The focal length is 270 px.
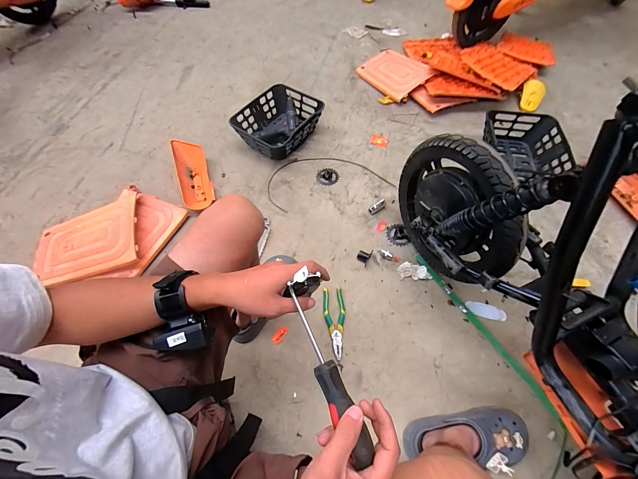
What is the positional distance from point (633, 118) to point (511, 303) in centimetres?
65.2

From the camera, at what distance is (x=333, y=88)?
1.344 metres

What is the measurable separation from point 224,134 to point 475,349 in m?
1.216

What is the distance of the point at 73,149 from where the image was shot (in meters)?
1.153

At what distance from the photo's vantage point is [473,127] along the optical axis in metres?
1.175

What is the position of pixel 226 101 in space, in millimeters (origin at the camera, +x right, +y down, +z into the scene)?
(-440, -659, 1295)

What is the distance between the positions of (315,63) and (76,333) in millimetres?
1575

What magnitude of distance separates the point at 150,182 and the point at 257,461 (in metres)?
1.026

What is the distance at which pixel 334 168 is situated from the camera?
107.4 centimetres

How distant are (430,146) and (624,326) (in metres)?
0.506

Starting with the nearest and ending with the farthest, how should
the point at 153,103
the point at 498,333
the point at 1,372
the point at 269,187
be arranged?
the point at 1,372 → the point at 498,333 → the point at 269,187 → the point at 153,103

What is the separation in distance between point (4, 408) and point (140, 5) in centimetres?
244.1

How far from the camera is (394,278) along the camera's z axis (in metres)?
0.846

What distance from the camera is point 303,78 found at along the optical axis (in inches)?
55.25

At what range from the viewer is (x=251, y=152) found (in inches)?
44.03

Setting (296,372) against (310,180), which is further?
(310,180)

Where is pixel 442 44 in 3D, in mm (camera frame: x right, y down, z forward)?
(683, -1080, 1504)

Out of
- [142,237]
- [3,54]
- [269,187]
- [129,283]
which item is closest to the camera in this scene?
[129,283]

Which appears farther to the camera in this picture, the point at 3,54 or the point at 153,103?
the point at 3,54

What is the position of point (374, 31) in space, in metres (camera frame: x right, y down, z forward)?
(0.323, -1.219, 1.589)

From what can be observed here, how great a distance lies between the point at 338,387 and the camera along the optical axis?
0.996 feet

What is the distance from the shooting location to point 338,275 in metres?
0.851

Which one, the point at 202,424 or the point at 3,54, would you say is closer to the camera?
the point at 202,424
